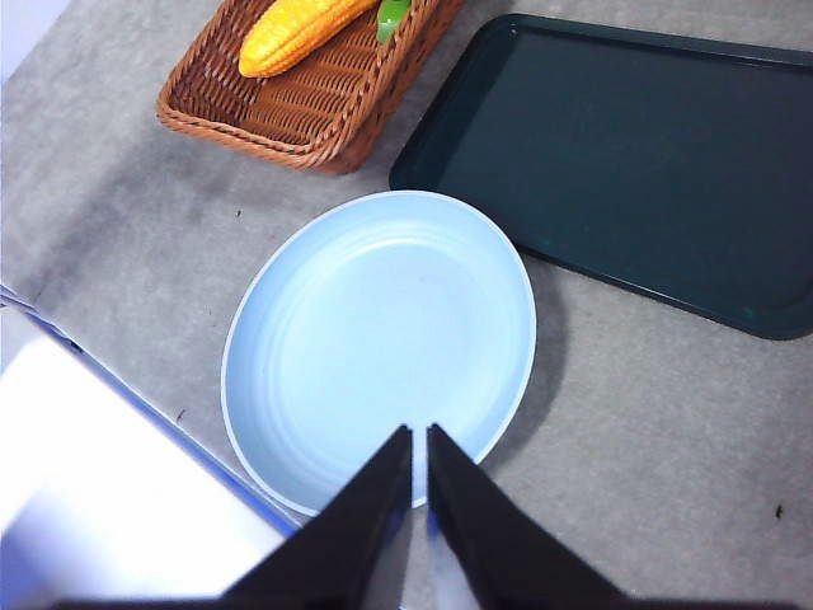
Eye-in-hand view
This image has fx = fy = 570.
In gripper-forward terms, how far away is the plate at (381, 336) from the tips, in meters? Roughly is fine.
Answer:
~0.22 m.
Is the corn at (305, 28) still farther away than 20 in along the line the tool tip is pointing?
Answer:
No.
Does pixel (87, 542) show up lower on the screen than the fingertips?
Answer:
Yes.
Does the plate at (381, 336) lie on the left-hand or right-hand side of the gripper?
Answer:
Left.
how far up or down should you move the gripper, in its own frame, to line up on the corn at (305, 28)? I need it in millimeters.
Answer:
109 mm up.
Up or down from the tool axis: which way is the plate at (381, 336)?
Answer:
Down.
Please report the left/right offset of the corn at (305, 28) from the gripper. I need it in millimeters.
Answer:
87 mm left.
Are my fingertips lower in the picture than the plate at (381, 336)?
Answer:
Yes.
